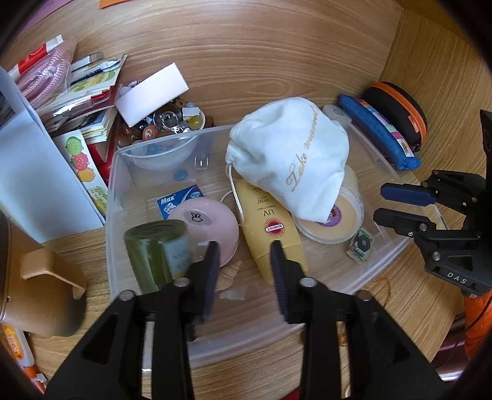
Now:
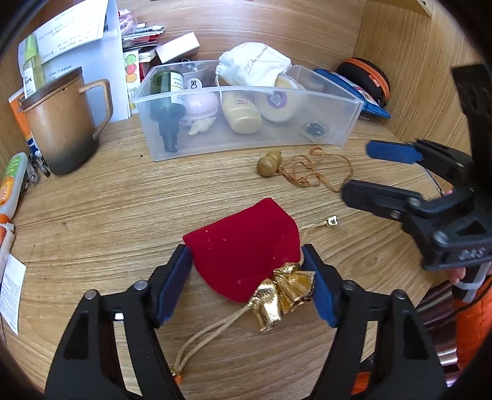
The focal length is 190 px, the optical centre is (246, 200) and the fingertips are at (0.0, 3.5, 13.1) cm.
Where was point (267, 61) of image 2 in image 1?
[323, 158]
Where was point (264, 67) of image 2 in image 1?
[319, 175]
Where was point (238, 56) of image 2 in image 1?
[272, 147]
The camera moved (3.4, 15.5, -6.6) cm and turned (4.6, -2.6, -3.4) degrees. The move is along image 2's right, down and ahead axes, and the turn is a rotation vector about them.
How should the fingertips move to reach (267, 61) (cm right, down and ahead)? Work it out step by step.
Match in image 1: (323, 158)
Lens distortion: too large to triangulate
Estimated depth ≈ 18.6 cm
Right of the camera ≈ 2.6 cm
Down from the camera ≈ -17.1 cm
From the fingertips = (right, down, depth) - fingertips = (2.6, -17.1, 18.6) - (0.0, 3.5, 13.1) = (2.6, -20.6, 5.5) cm
Between the fingers? no
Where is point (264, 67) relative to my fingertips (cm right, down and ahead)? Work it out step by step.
Match in image 1: (319, 175)
Lens distortion: too large to triangulate
Estimated depth ≈ 18.5 cm
Right of the camera ≈ 2.2 cm
Down from the camera ≈ -15.9 cm
From the fingertips = (right, down, depth) - fingertips = (2.2, -15.9, 18.5) - (0.0, 3.5, 13.1) = (2.2, -19.4, 5.4) cm
Between the fingers? no
